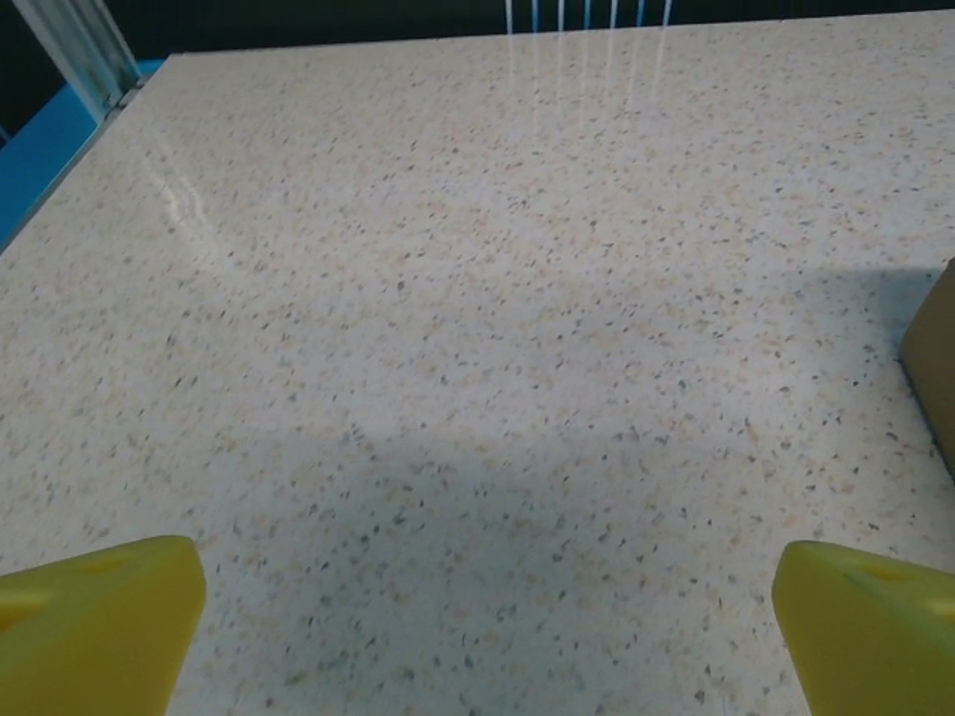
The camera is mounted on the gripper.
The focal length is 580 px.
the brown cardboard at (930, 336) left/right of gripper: Right
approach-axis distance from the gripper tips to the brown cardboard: 11.0 centimeters
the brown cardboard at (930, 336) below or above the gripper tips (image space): Above
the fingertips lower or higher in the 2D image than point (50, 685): Higher
